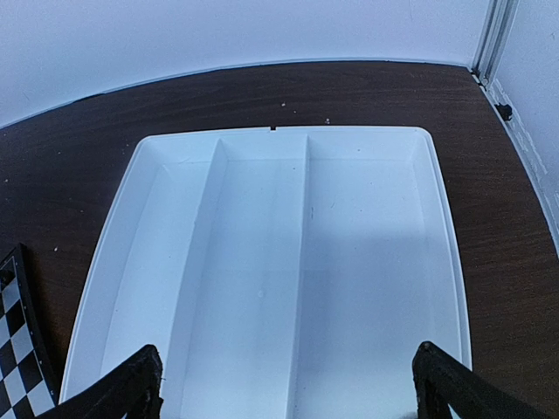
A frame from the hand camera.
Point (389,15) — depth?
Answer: Estimated at 13.2 inches.
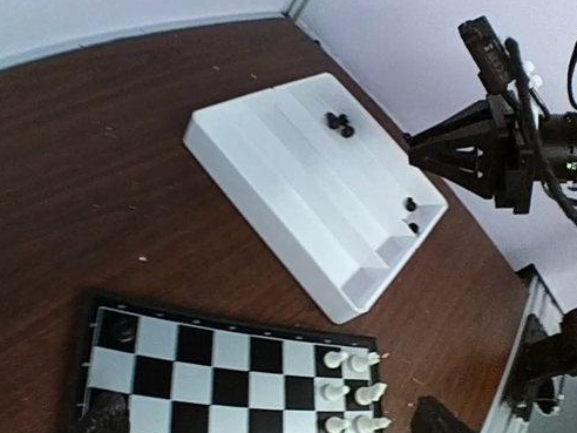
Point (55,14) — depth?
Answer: Estimated at 15.0 inches.
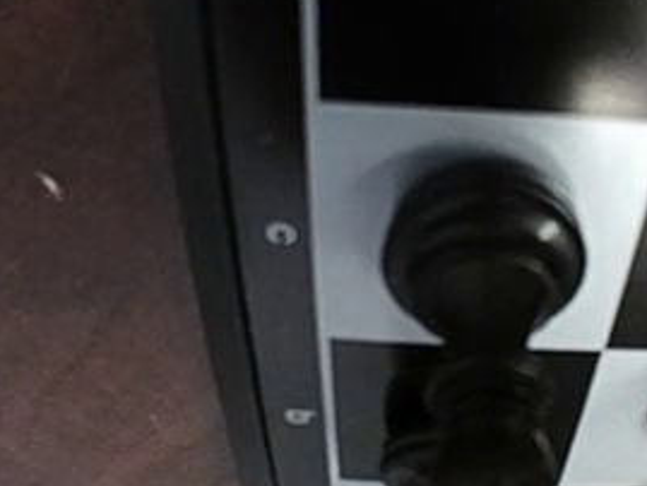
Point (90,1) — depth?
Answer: Estimated at 3.4 inches.
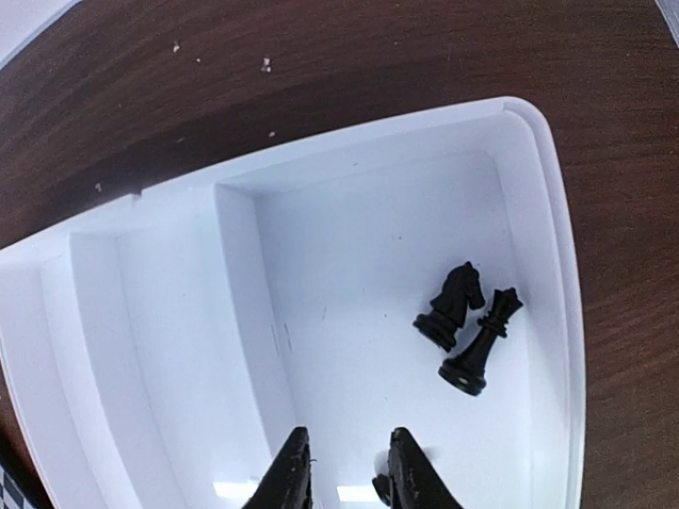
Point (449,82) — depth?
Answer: Estimated at 5.3 inches.
